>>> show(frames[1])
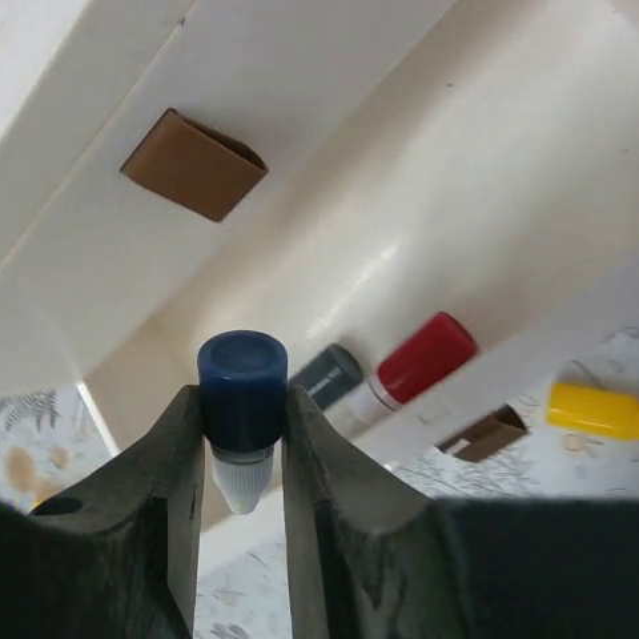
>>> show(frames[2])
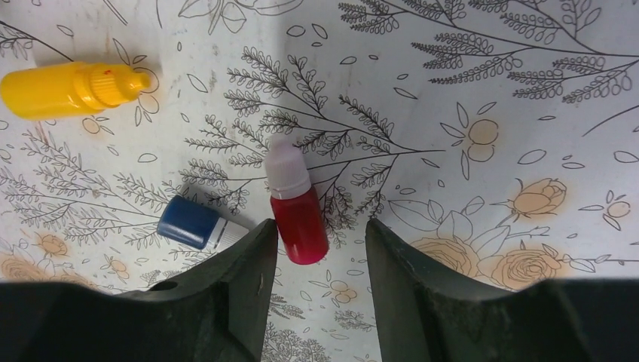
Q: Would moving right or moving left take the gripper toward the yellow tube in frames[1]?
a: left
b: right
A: b
